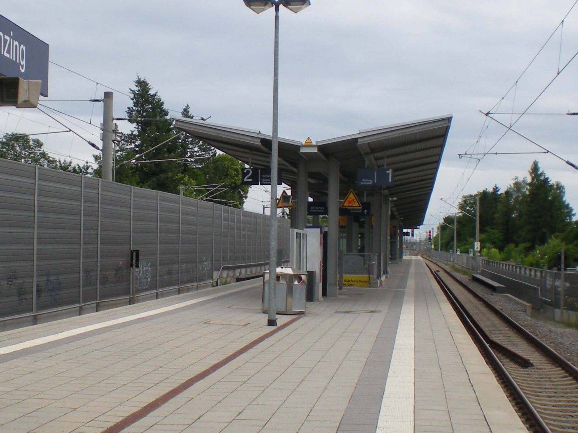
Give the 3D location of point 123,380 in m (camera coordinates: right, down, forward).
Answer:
(-2.02, 2.00, 9.41)

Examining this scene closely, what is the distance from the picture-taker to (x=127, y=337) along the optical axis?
13.4 m

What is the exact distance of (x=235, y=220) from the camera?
110 ft

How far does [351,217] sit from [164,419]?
1327 inches

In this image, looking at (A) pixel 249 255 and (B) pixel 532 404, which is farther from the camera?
(A) pixel 249 255

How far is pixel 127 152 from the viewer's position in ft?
233

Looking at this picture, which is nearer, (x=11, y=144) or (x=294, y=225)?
(x=294, y=225)

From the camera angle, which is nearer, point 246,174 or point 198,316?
point 198,316

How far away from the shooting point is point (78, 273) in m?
16.8

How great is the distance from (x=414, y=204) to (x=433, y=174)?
896 inches

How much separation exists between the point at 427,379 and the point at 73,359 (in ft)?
15.9

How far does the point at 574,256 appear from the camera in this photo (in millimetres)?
60011

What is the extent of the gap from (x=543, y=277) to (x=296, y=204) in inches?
385

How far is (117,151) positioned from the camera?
64.0m

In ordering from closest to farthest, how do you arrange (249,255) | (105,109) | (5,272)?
(5,272), (105,109), (249,255)

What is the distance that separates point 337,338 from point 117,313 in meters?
5.82

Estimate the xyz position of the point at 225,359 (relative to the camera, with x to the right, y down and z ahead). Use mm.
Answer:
(-932, 2098, 11389)

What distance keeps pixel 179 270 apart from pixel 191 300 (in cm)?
317

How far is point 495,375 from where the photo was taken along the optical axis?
13.0 meters

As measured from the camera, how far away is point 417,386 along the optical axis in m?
9.66

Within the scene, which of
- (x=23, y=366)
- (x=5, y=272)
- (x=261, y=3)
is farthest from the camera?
(x=261, y=3)

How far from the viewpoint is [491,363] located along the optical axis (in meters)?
14.1

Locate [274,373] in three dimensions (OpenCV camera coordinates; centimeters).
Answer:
(-20, 208, 1033)
